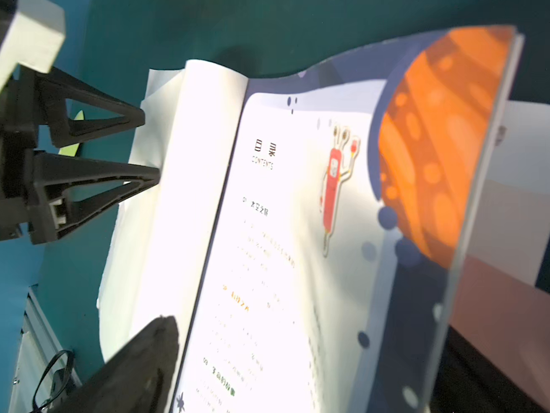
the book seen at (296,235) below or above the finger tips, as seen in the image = above
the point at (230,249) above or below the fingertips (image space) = above
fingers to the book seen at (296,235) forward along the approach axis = 2 in
